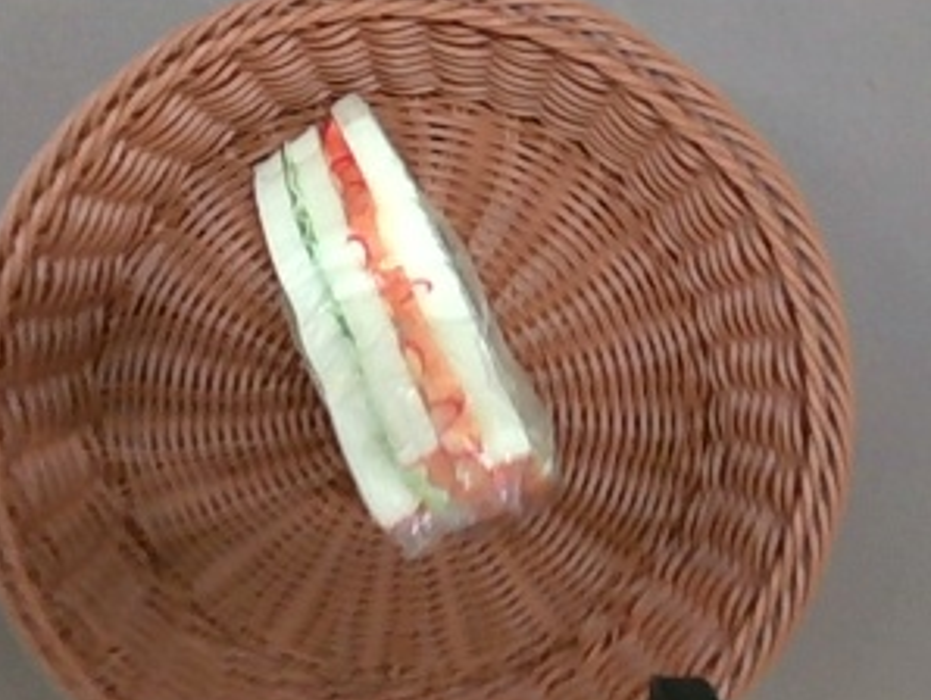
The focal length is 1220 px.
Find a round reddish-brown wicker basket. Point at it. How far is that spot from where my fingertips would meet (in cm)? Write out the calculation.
Where the fingertips would meet: at (299, 695), depth ≈ 16.3 cm
Round reddish-brown wicker basket: at (182, 554), depth ≈ 44.3 cm
Ahead = object depth − fingertip depth = 44.3 − 16.3 = 28.0 cm
Right of the fingertips ≈ -6.4 cm
Down from the fingertips ≈ 3.8 cm
Straight-line distance = √(ahead² + right² + down²) = √(28.0² + (-6.4)² + 3.8²) = 29.0 cm
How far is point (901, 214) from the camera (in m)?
0.440
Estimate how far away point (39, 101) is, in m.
0.434
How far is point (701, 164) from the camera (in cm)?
38.8
